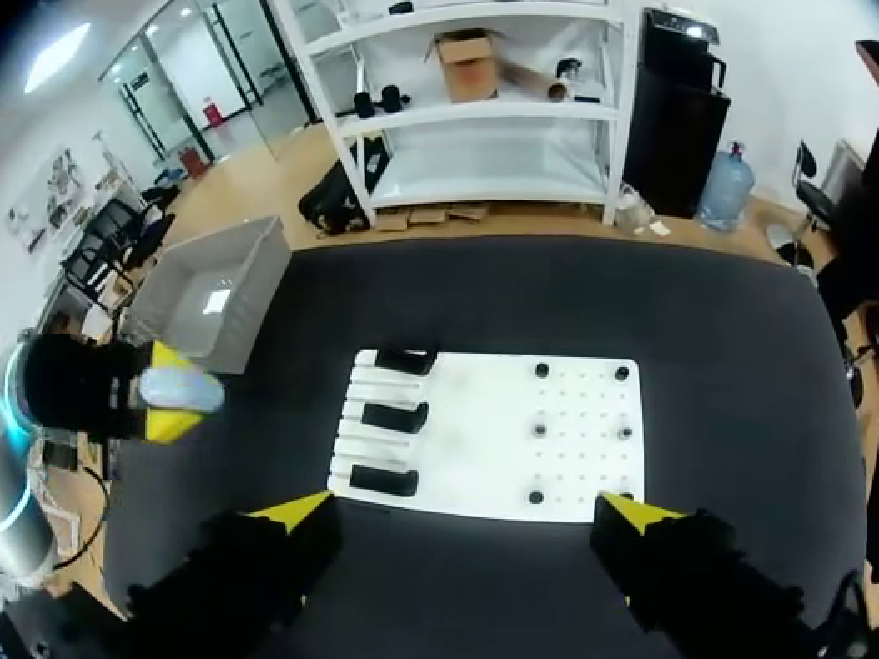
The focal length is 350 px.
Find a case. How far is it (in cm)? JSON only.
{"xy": [184, 391], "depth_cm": 14.1}
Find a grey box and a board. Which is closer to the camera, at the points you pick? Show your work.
Grey box: pixel (214, 289), depth ≈ 49.1 cm
Board: pixel (481, 461), depth ≈ 31.1 cm
Depths: 31.1 < 49.1
Answer: board
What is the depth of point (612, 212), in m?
1.363
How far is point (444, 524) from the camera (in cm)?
29.2
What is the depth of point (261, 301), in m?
0.419
